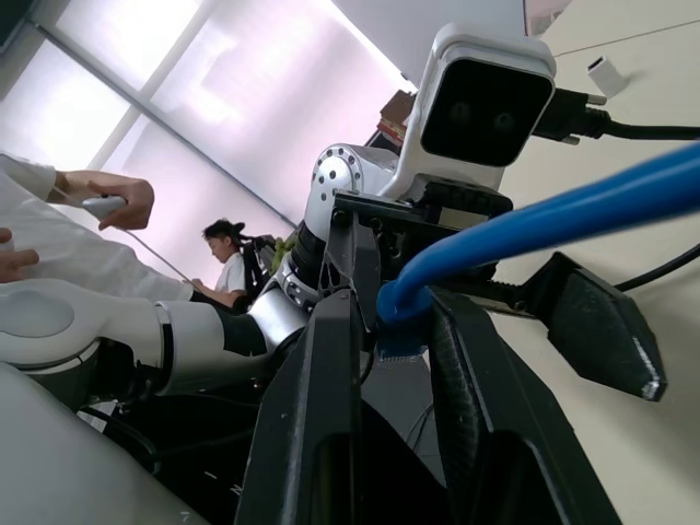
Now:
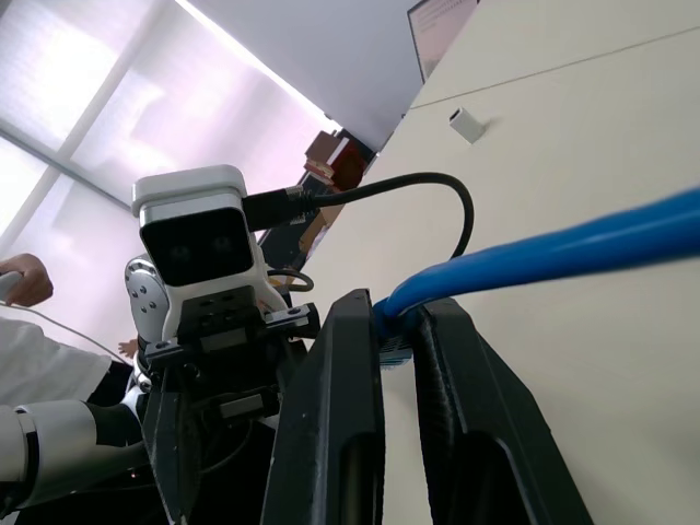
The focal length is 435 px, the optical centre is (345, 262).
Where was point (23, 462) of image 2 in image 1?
[160, 350]
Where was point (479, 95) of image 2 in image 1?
[616, 48]
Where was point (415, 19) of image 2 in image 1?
out of view
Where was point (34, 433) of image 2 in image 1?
[169, 325]
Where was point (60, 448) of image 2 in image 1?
[192, 346]
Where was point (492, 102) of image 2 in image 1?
[635, 54]
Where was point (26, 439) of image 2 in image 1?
[162, 329]
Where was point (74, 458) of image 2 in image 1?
[203, 357]
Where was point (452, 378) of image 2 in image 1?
on the gripper
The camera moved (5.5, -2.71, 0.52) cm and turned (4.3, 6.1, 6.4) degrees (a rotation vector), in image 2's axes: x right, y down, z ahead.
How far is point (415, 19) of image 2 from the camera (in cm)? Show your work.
Same point in image 1: out of view, so can't triangulate
Depth ~ 93.9 cm
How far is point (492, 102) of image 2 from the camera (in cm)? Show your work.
Same point in image 1: (635, 54)
Lens distortion: small
Without the rotation = (635, 54) rotated by (-4.3, -6.1, -6.4) degrees = (544, 78)
Parallax in x = 544 - 492 = 52 px
Pixels from centre = 544 - 345 = 199 px
Depth = (focal length * move right - pixels from centre * move ahead) / parallax = (435 * 5.5 - 199 * 0.52) / 52 = (2392.5 - 103.48) / 52 = 2289.02 / 52 = 44.0 cm
